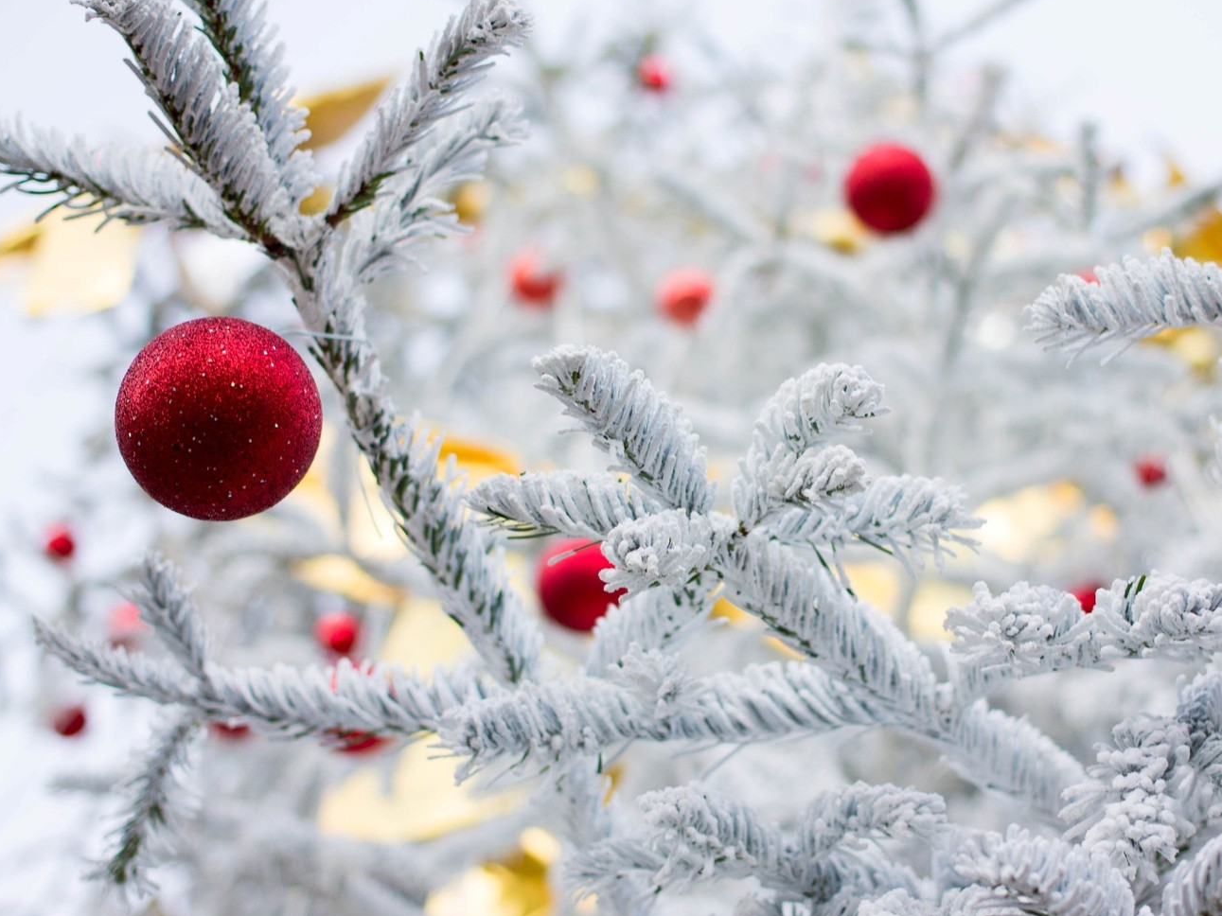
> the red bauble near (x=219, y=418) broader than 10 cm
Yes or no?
no
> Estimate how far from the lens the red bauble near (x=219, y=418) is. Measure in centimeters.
40 cm
